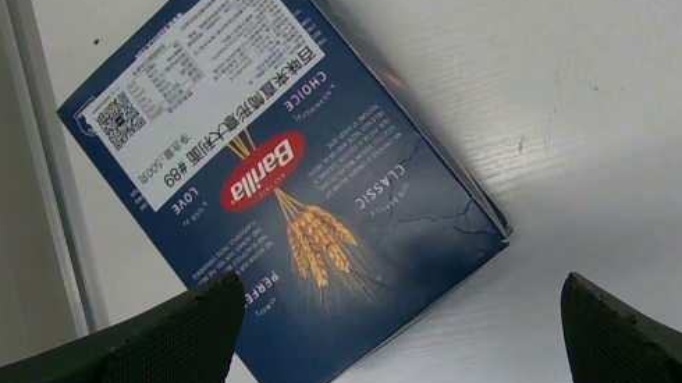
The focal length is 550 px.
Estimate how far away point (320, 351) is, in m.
0.25
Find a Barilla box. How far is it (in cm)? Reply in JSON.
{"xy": [255, 135], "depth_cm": 25.4}
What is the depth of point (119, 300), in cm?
35.8
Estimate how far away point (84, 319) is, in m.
0.38
